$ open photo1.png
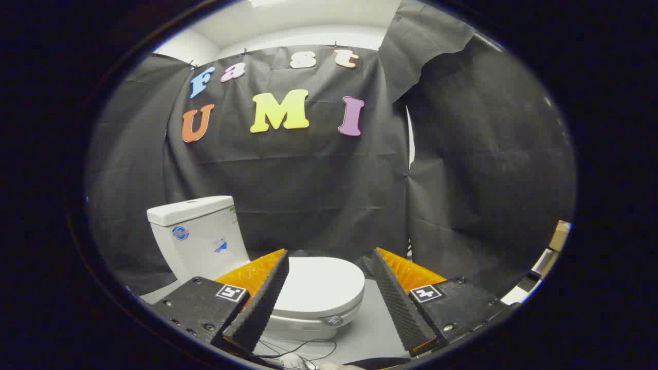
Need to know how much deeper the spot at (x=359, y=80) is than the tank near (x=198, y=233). 24.5 in
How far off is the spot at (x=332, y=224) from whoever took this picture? 47.1 in
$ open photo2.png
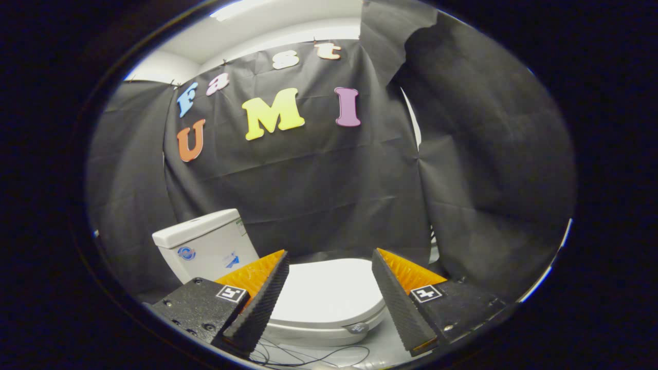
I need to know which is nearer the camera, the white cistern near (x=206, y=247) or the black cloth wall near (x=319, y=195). the white cistern
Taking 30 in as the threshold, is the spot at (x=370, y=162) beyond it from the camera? yes
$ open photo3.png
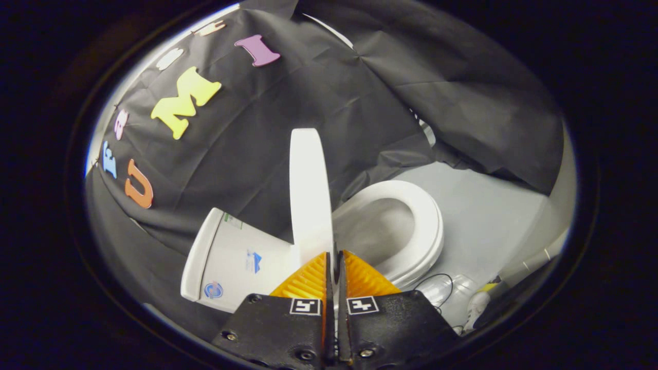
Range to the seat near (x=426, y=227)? 12.2 in
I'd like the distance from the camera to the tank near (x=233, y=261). 12.9 in
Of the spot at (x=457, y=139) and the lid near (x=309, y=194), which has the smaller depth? the lid near (x=309, y=194)
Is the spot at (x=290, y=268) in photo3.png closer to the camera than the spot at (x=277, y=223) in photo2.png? yes
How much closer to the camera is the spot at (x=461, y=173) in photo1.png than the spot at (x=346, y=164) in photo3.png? 23.9 in
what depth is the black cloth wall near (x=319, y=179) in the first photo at 44.0 in
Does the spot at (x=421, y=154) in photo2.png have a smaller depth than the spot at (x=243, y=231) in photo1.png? yes
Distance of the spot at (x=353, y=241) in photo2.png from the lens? 45.8 in
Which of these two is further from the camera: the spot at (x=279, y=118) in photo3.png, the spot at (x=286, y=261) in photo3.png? the spot at (x=279, y=118) in photo3.png
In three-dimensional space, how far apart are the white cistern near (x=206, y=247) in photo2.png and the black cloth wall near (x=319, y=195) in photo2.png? 31.9 in
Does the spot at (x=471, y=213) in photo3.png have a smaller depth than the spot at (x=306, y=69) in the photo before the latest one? yes
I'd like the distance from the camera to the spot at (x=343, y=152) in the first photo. 43.2 in
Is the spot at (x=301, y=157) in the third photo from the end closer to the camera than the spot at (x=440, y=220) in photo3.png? no
